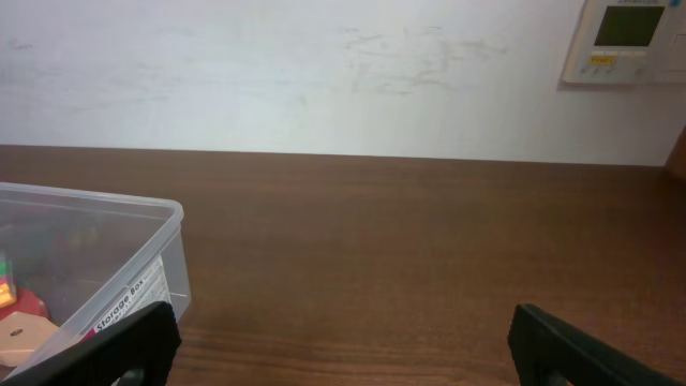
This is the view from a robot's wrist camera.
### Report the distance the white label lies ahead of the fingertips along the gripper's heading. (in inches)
~4.7 in

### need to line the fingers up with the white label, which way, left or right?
left

